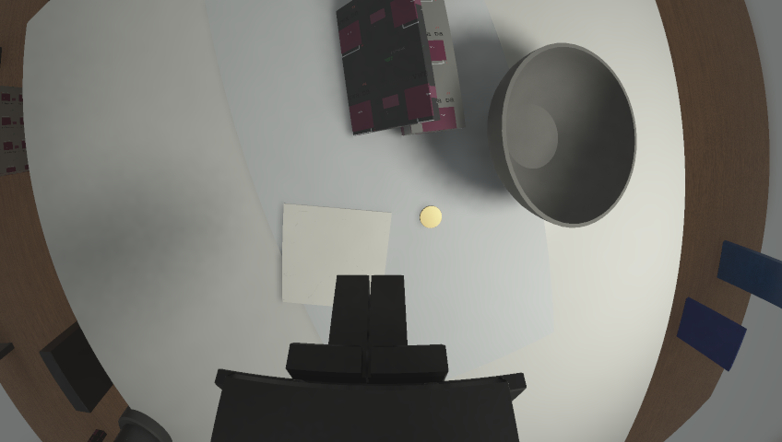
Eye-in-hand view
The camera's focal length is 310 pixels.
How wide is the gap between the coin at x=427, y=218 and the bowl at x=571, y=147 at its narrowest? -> 59 millimetres
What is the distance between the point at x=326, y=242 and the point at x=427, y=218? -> 87 millimetres
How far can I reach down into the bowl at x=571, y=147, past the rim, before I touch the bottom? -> 68 millimetres
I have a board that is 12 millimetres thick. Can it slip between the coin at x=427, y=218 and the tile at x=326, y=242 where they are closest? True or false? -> True
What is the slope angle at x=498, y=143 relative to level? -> 88°
